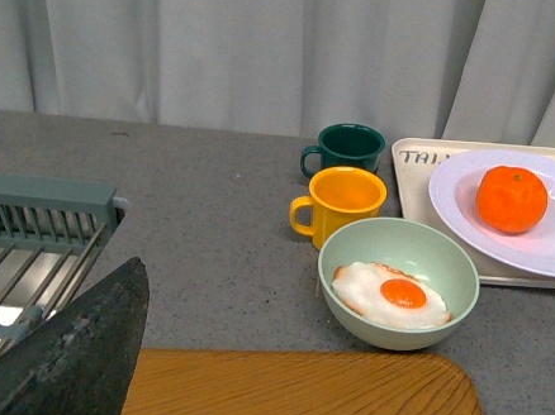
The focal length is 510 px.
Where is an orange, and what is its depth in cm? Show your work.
Position in the image: (510, 196)
Edge pixels: (480, 183), (542, 214)
Span in the image = √((542 − 480)² + (214 − 183)²) = 69 px
True span ≈ 7.1 cm
Distance from the camera = focal length × true span ÷ span in the image = 510 × 7.1 ÷ 69 = 52.5 cm
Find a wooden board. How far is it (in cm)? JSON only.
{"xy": [209, 414], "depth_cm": 35.2}
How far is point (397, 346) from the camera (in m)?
0.387
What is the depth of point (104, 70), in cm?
69.5
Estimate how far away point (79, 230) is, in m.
0.603
